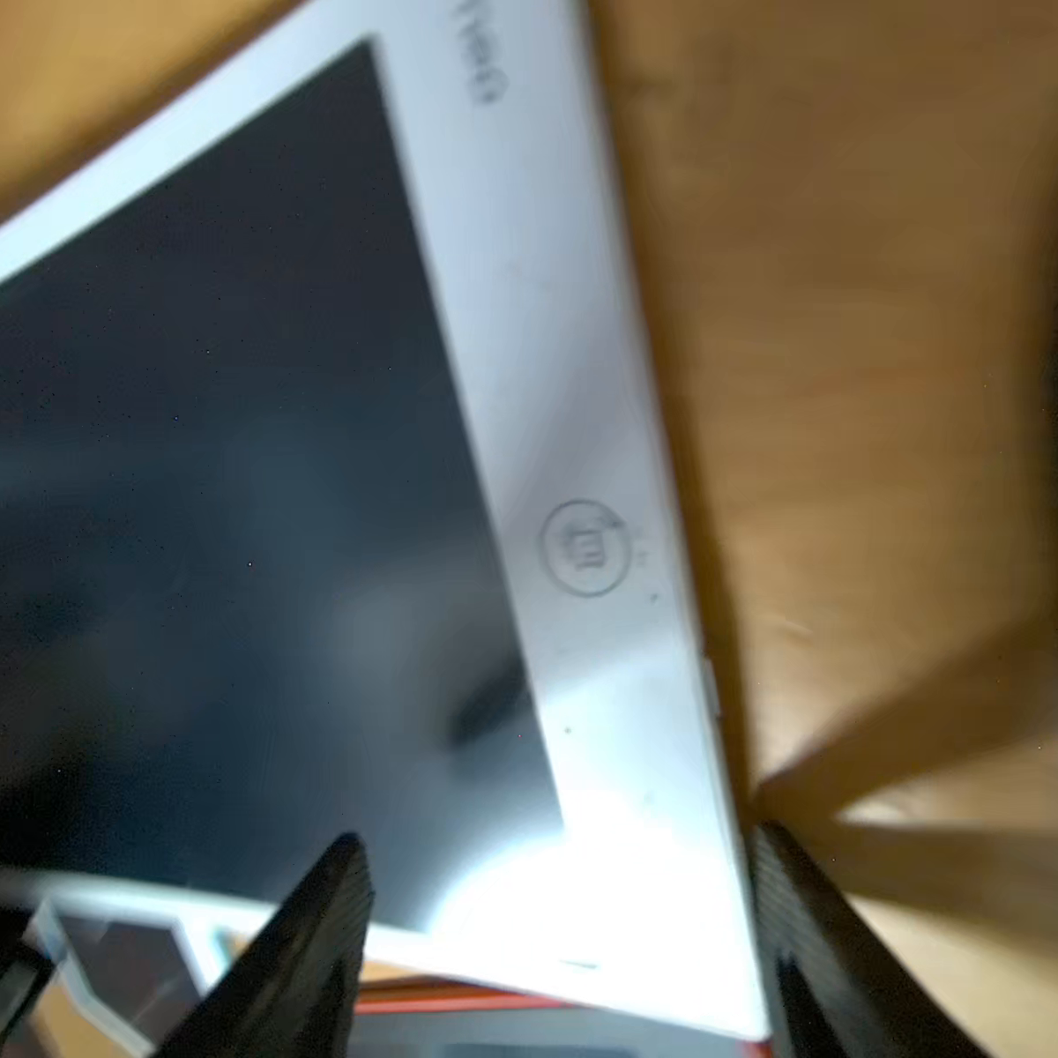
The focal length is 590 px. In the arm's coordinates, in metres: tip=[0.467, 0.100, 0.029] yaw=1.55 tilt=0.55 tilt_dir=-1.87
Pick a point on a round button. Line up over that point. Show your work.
Round button: pixel (587, 547)
Going straight down, the gripper lands at: (559, 827)
Error right in the picture: about 0.002 m
Error up in the picture: about 0.048 m
Picture right, in the arm's axes = (cos(yaw), sin(yaw)) = (cos(1.55), sin(1.55)) = (0.021, 1.000)
Picture up, in the arm's axes = (-sin(yaw), cos(yaw)) = (-1.000, 0.021)
Move = error right * picture right + error up * picture up = 0.002 * (0.021, 1.000) + 0.048 * (-1.000, 0.021) = (-0.048, 0.003) m
Target = tip + move = (0.467, 0.100) + (-0.048, 0.003) = (0.419, 0.103) m
Distance to move = sqrt((-0.048)^2 + 0.003^2) = 0.048 m
Lined up to begin with (within 0.02 m)? 0.048 >= 0.02, so no
